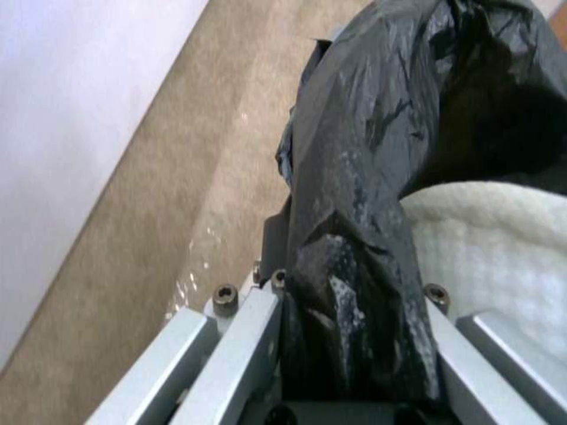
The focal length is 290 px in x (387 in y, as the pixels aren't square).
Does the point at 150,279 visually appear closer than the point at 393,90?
No

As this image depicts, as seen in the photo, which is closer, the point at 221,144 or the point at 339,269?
the point at 339,269

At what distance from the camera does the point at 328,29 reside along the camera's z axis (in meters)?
0.80

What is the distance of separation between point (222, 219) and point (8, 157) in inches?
10.74

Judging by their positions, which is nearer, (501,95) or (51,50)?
(501,95)

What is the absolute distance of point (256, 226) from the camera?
1.626ft

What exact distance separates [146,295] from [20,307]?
0.13 meters

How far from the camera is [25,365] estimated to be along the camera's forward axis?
334 mm

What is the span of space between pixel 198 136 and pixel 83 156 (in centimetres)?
20.7

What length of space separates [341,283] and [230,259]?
0.39m

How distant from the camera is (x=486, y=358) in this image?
0.266ft

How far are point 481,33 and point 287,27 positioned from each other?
670mm

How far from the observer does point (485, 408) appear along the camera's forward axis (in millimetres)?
63

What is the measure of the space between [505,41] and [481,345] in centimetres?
12.9

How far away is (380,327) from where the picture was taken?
0.08 m

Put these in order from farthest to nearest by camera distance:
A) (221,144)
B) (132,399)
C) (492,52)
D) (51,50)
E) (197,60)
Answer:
(197,60) > (221,144) > (51,50) > (492,52) > (132,399)

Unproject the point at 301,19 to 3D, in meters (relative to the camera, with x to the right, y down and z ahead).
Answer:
(0.048, -0.392, 0.779)

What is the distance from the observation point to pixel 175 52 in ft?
1.84

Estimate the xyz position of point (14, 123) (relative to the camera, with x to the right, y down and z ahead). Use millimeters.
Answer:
(-239, -58, 253)

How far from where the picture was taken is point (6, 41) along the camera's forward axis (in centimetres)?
23.0

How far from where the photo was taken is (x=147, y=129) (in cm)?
50.9

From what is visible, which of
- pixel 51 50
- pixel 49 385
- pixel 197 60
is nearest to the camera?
pixel 51 50

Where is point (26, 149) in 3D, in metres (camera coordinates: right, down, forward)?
(-0.246, -0.044, 0.272)
